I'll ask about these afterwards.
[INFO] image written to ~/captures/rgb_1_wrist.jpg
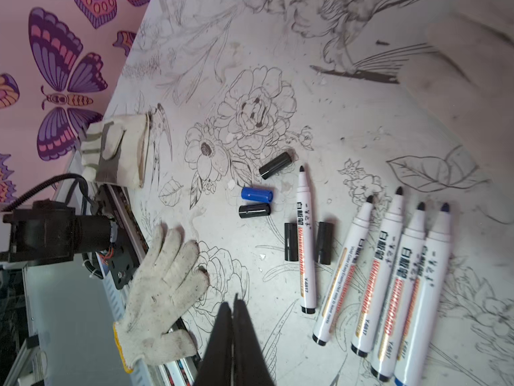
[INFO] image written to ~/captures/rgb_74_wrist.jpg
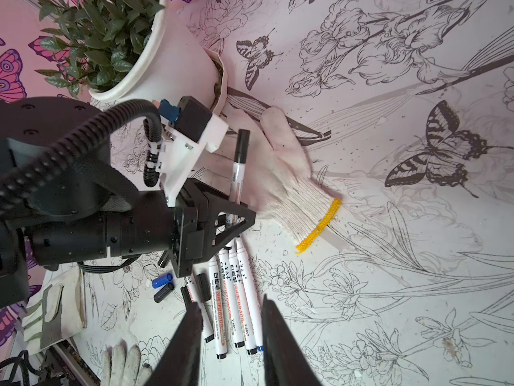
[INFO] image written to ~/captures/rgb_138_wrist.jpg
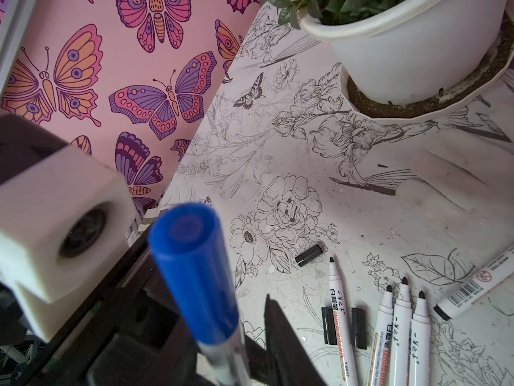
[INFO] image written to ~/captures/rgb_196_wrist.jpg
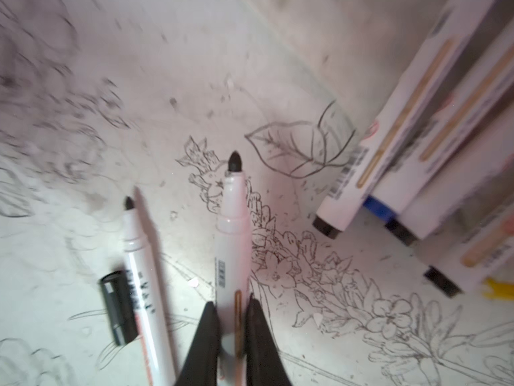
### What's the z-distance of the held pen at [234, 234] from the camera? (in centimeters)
7.4 cm

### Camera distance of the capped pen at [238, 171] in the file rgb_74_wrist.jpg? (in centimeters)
24.6 cm

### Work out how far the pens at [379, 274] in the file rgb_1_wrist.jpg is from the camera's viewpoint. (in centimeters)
18.8 cm

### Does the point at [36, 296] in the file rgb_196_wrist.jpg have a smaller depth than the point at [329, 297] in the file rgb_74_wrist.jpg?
yes

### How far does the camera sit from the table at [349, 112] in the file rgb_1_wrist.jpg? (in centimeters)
21.8 cm

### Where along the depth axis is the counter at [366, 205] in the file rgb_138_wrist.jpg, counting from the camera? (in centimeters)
28.9 cm

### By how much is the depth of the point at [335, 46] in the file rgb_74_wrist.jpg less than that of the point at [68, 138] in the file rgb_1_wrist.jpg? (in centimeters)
23.4 cm

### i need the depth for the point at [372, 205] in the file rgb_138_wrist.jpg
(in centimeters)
28.4 cm

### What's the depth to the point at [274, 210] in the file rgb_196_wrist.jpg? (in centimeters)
11.8 cm

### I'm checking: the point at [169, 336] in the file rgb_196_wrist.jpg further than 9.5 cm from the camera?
yes

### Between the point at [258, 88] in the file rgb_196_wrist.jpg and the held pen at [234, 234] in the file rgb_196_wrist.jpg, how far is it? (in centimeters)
7.0 cm

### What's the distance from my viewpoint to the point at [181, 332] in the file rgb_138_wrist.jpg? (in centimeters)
7.4 cm

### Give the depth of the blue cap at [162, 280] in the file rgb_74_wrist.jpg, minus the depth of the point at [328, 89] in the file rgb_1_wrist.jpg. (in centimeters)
11.0 cm

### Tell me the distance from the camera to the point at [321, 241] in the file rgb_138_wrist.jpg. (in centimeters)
31.0 cm

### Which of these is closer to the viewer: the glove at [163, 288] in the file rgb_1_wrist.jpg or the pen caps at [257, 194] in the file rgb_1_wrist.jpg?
the pen caps

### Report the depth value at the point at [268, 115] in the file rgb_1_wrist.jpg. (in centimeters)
26.1 cm

